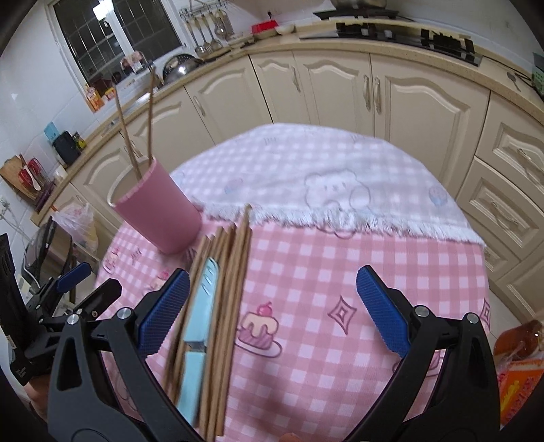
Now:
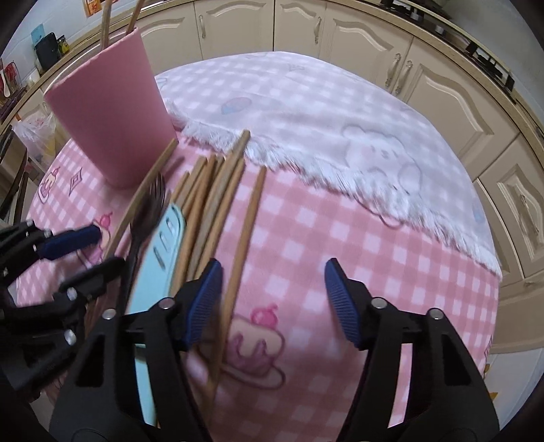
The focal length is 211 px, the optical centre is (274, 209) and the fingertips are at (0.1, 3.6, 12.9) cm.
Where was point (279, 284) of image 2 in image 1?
[271, 289]
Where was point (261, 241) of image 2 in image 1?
[258, 267]
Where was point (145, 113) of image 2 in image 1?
[177, 209]
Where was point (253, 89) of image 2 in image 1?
[242, 169]
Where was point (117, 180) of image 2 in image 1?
[169, 250]
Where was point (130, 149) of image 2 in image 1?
[172, 230]
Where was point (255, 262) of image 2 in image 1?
[256, 280]
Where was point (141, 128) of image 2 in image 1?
[177, 217]
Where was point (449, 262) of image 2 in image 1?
[405, 248]
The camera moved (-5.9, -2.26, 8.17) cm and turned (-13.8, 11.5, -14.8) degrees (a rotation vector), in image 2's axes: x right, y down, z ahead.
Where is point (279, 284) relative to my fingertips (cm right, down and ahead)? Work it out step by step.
In image 1: (271, 289)
Lens distortion: small
With the camera's turn undone = (271, 289) rotated by (13.8, -11.5, 14.8) degrees = (216, 228)
Disparity in x = 216 - 279 = -63 px
Pixels from centre = 216 - 274 = -58 px
Depth = (focal length * move right - pixels from centre * move ahead) / disparity = (211 * (-5.9) - (-58) * 8.17) / (-63) = (-1244.9 - (-473.86)) / (-63) = -771.04 / (-63) = 12.2 cm
Right of the camera ~ 0.3 cm
Down from the camera ~ 4.5 cm
Offset = (right, down, depth) - fingertips = (0.3, 4.5, 12.2) - (0.1, 3.6, 12.9) = (0.2, 0.9, -0.7) cm
If I closed now, would that point be between the fingertips? yes
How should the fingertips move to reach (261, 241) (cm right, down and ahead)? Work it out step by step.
In image 1: (258, 267)
Lens distortion: small
With the camera's turn undone = (258, 267) rotated by (13.8, -11.5, 14.8) degrees = (208, 205)
Disparity in x = 208 - 261 = -53 px
Pixels from centre = 208 - 274 = -66 px
Depth = (focal length * move right - pixels from centre * move ahead) / disparity = (211 * (-5.9) - (-66) * 8.17) / (-53) = (-1244.9 - (-539.22)) / (-53) = -705.68 / (-53) = 13.3 cm
Right of the camera = (x - centre x) * depth / focal length = (261 - 274) * 13.3 / 211 = -0.8 cm
Down from the camera = (y - centre y) * depth / focal length = (241 - 209) * 13.3 / 211 = 2.0 cm
Offset = (right, down, depth) - fingertips = (-0.8, 2.0, 13.3) - (0.1, 3.6, 12.9) = (-0.9, -1.6, 0.4) cm
If I closed now, would that point be between the fingertips? maybe
